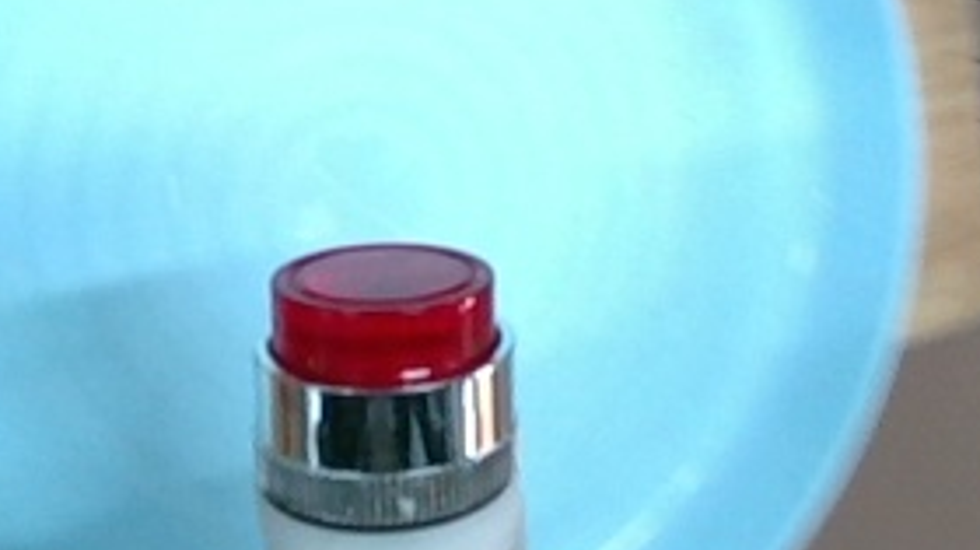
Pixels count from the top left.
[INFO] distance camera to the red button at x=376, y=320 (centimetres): 15
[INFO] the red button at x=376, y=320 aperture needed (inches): 1
